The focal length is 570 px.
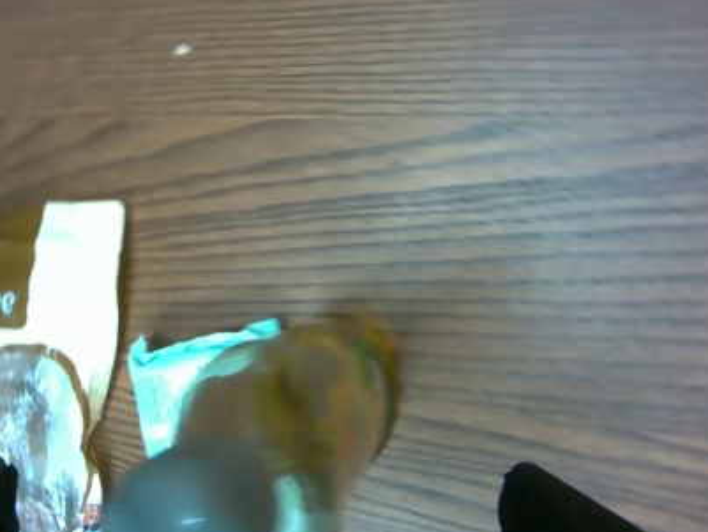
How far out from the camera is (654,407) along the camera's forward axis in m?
0.236

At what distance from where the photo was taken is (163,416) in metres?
0.244

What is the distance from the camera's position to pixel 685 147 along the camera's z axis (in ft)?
0.781

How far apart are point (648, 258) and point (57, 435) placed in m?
0.274

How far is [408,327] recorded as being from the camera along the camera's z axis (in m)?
0.254

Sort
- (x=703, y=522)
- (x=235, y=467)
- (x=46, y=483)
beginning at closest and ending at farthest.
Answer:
(x=235, y=467) → (x=703, y=522) → (x=46, y=483)

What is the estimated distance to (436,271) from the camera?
253 mm

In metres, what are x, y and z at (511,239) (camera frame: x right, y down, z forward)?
(0.064, -0.011, 0.248)

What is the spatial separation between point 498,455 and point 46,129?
277mm

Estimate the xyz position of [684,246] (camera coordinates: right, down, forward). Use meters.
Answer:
(0.125, -0.007, 0.237)

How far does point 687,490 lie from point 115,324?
0.252 metres

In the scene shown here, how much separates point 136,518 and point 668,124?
23.6 cm

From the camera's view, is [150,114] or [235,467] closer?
[235,467]

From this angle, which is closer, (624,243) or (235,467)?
(235,467)

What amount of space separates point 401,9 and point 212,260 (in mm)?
142

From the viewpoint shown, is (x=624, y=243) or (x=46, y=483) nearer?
(x=624, y=243)

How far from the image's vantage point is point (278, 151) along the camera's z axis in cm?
26.8

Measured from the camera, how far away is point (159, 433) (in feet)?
0.808

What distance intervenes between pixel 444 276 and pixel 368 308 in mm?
35

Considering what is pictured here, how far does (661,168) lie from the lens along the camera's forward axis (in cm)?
23.9

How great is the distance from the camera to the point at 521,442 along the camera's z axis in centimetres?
24.4

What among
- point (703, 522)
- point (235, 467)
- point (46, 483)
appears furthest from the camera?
point (46, 483)

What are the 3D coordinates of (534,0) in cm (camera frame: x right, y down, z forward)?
(7.3, -10.9, 25.0)
